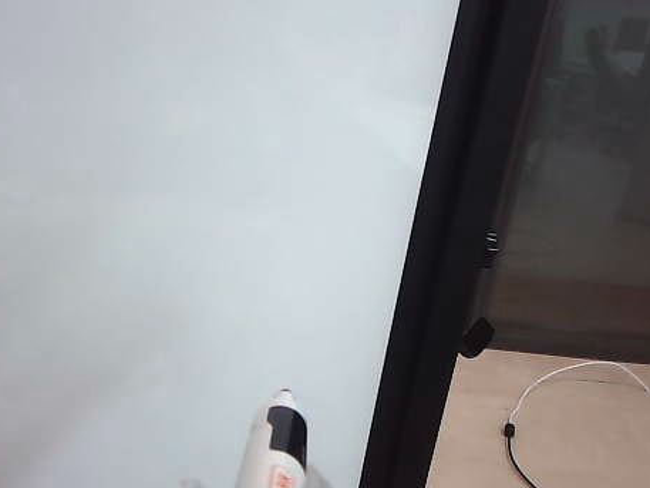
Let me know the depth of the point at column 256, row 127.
It's roughly 321 mm from the lens.

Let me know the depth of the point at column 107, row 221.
It's roughly 331 mm from the lens.

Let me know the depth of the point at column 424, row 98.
It's roughly 324 mm from the lens.

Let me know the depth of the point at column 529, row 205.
It's roughly 2011 mm from the lens.

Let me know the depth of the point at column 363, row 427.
It's roughly 390 mm from the lens.

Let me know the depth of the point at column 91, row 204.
It's roughly 328 mm from the lens.

